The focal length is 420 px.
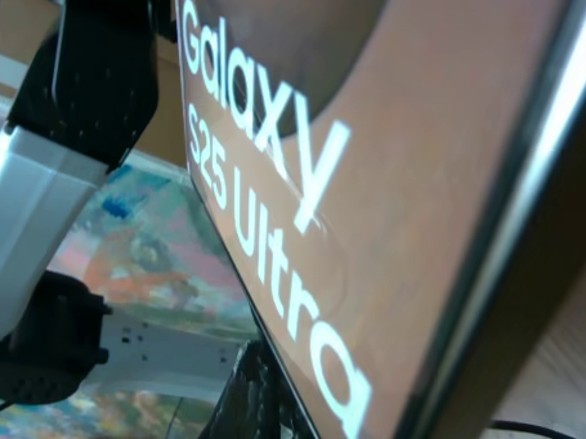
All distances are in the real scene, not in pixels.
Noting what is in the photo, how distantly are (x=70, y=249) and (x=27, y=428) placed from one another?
0.695 m

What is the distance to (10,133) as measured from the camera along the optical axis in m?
0.192

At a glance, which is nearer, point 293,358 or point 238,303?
point 293,358

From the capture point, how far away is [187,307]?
1201 millimetres

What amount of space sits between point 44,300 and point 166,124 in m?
0.644

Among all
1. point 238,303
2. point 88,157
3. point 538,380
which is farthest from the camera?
point 238,303

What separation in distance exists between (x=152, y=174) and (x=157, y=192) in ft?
0.160

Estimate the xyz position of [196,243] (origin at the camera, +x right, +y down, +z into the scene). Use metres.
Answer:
(-0.256, 0.065, 1.094)

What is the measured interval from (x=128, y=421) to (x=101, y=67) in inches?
57.90

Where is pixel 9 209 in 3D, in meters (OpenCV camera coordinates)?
(-0.153, -0.006, 0.215)

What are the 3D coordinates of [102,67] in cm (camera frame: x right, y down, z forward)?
(-8.7, -6.9, 18.3)

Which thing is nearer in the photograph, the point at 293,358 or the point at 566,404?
the point at 293,358

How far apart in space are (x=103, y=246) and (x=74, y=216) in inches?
33.51

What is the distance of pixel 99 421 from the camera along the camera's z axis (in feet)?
4.354

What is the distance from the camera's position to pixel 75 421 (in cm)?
129.6

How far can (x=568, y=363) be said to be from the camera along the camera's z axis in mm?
392

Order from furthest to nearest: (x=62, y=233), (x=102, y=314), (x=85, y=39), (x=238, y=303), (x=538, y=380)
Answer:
1. (x=238, y=303)
2. (x=538, y=380)
3. (x=102, y=314)
4. (x=62, y=233)
5. (x=85, y=39)

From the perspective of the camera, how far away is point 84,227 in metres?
0.976

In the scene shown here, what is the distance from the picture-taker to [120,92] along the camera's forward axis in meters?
0.191

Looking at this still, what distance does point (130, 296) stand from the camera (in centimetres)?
112.8

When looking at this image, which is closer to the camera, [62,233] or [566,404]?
[62,233]

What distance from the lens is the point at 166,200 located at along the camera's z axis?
100.1 centimetres

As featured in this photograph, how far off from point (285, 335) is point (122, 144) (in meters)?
0.160
